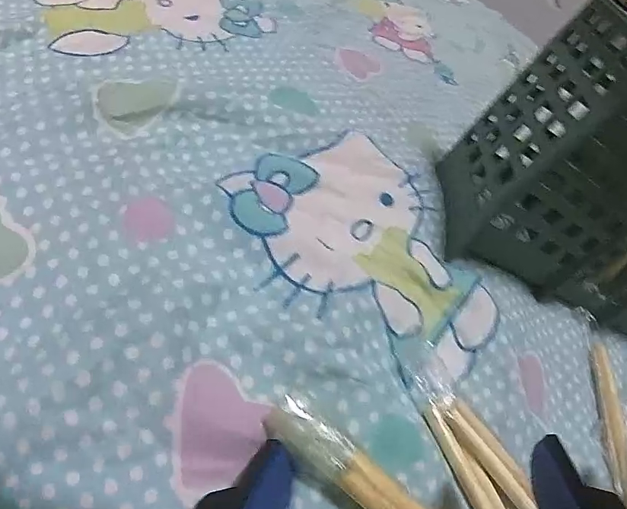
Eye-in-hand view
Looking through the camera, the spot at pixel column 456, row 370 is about 15 cm away.
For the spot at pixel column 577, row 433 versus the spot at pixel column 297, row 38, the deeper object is the spot at pixel column 297, row 38.
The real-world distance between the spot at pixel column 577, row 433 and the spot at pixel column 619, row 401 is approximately 6 cm.
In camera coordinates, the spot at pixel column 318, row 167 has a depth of 18 cm.
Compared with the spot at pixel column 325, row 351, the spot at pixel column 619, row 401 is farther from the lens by 6 cm.
